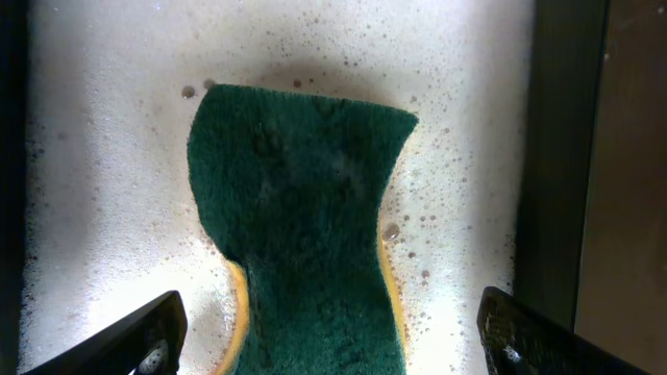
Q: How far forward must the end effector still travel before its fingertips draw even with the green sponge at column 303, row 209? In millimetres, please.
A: 15
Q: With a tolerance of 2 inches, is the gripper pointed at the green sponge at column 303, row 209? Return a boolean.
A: true
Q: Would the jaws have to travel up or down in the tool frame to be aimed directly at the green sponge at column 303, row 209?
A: up
